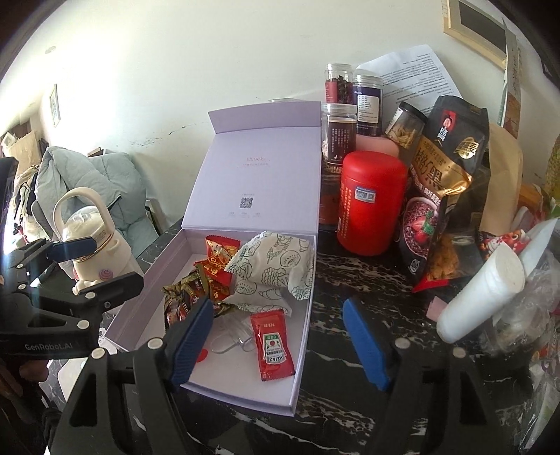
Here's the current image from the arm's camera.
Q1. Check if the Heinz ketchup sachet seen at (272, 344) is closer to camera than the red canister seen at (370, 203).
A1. yes

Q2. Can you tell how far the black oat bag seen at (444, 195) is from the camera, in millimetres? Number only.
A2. 207

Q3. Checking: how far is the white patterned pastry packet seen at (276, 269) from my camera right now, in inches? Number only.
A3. 9.1

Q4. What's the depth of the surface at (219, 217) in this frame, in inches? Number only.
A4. 13.0

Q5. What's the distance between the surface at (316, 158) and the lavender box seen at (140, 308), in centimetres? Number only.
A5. 35.7

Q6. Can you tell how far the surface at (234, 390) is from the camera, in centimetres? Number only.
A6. 18.8

